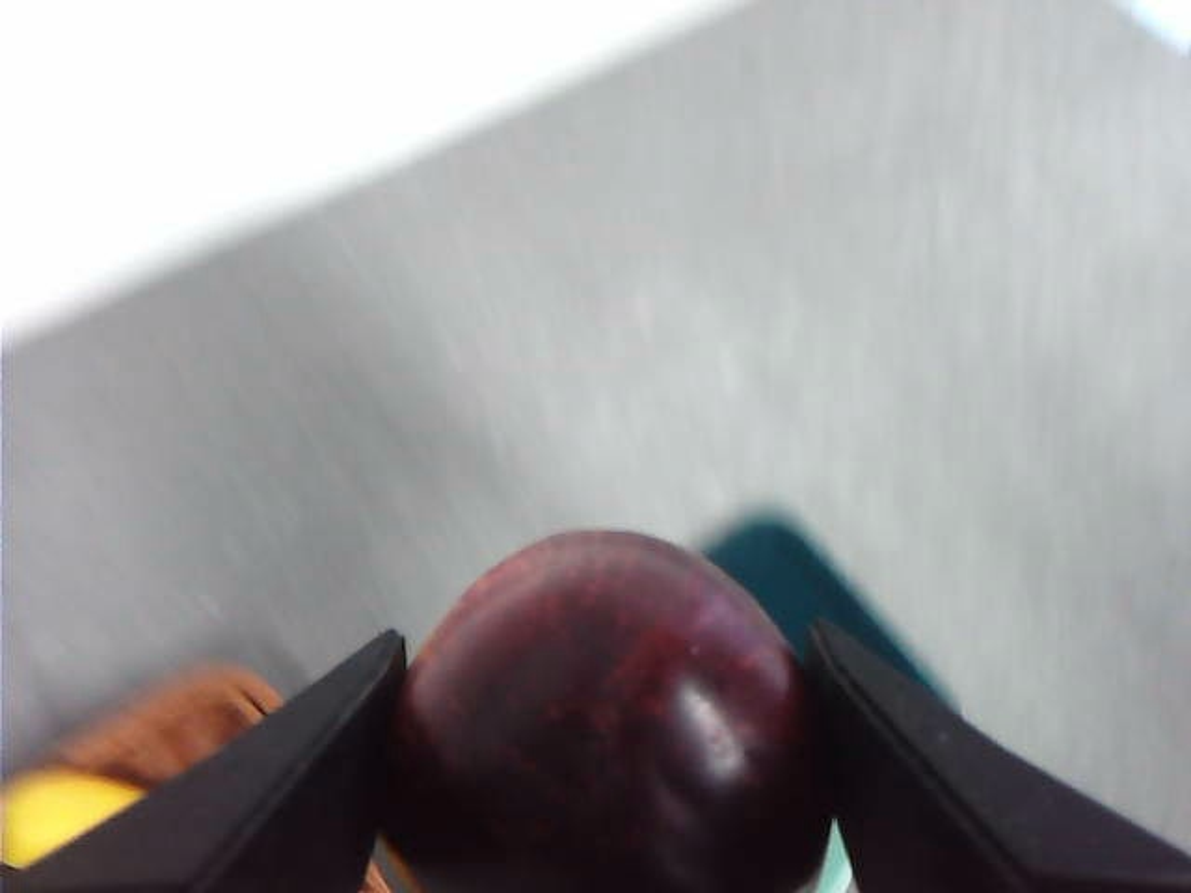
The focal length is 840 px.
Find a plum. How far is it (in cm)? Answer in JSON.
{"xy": [613, 715], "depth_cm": 8.9}
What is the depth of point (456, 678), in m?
0.097
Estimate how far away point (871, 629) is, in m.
0.485
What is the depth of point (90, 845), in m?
0.073
